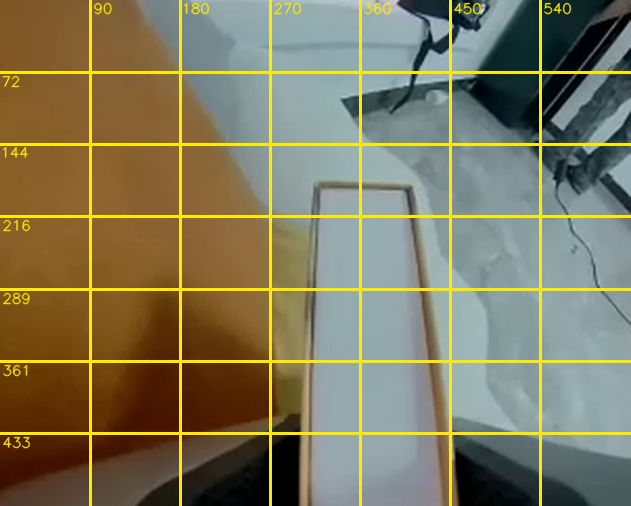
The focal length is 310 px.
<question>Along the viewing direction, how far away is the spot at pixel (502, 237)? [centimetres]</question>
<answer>Maybe 90.2 centimetres.</answer>
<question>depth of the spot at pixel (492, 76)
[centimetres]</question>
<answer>Roughly 150.2 centimetres from the viewpoint.</answer>
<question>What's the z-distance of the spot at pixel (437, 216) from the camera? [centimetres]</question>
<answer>85.8 centimetres, roughly.</answer>
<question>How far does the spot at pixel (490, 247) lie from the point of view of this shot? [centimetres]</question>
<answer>Around 84.9 centimetres.</answer>
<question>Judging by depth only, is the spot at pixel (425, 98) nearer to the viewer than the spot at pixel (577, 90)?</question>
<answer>yes</answer>
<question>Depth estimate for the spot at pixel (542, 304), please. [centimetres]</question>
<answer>78.0 centimetres or so.</answer>
